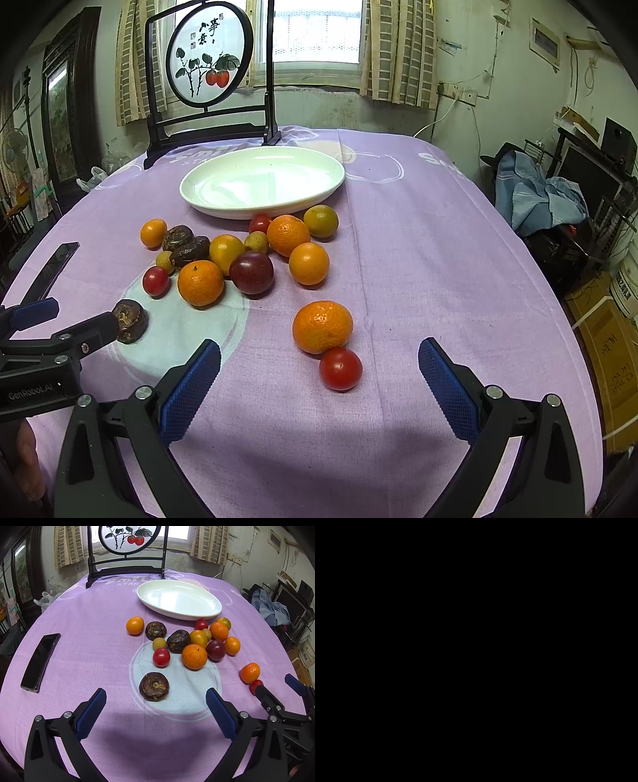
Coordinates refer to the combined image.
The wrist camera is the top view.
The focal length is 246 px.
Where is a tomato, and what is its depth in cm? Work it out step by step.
Pixel: (340, 369)
Opposite edges: (321, 379), (360, 359)
Size in the image = sqrt((360 - 321)^2 + (379 - 359)^2) = 44 px
Physical size ≈ 2.8 cm
Depth = focal length * physical size / size in the image = 246 * 2.8 / 44 = 15.7 cm
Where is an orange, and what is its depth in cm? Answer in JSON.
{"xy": [322, 327], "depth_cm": 15.9}
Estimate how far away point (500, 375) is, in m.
0.15
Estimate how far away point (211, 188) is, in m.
0.36
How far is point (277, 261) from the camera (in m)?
0.25
